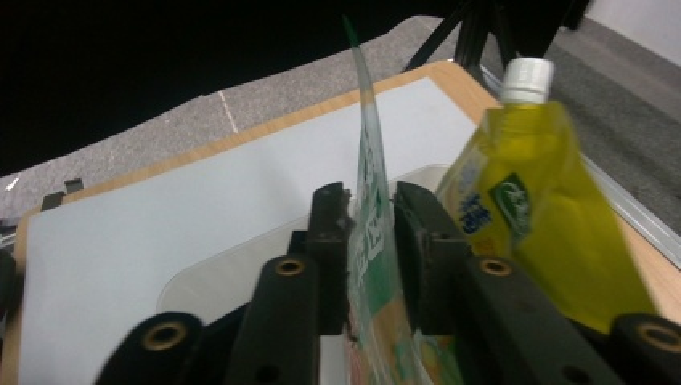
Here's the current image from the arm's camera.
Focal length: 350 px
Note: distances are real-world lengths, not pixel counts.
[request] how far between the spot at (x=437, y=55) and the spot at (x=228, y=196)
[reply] around 136 cm
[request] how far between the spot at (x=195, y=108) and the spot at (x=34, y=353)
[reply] around 127 cm
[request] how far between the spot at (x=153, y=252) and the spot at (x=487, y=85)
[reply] around 137 cm
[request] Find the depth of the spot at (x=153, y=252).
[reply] around 35 cm
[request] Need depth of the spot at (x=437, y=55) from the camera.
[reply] around 148 cm
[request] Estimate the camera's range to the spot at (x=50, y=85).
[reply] around 96 cm
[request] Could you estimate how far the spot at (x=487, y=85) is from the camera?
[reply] around 138 cm
